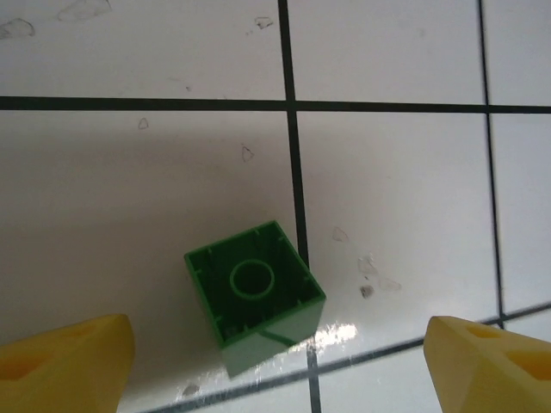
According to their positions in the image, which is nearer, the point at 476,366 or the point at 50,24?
the point at 476,366

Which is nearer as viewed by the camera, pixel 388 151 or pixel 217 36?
pixel 217 36

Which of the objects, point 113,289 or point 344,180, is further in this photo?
point 344,180

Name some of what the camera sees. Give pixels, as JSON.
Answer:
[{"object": "green brick", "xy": [256, 292]}]

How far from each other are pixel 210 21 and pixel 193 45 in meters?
0.011

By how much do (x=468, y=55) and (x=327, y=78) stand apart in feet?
0.249

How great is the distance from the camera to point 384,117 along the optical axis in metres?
0.139

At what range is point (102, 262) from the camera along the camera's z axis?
0.342 ft

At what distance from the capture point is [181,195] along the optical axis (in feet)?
0.368

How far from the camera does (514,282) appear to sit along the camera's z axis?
0.164 meters

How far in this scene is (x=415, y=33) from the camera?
0.145 metres

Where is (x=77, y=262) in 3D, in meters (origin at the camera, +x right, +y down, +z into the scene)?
(-0.059, 0.016, 0.102)

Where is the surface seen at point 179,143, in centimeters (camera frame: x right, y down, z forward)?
(-3.1, -2.2, 11.2)

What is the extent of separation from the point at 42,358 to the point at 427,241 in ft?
0.455

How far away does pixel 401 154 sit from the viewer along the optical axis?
0.142 m

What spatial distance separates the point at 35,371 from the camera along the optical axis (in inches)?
2.51

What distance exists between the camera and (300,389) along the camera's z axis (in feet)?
0.415

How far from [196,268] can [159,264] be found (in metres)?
0.014
